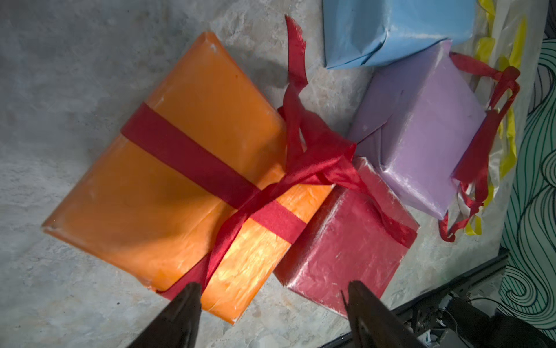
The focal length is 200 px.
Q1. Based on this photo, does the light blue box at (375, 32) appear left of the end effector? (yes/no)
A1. No

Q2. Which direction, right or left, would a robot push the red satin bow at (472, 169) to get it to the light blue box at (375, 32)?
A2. left

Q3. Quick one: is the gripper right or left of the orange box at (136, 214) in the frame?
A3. right

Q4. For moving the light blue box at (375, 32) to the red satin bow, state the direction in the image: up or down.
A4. down

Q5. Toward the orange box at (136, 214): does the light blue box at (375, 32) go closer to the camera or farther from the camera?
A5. closer

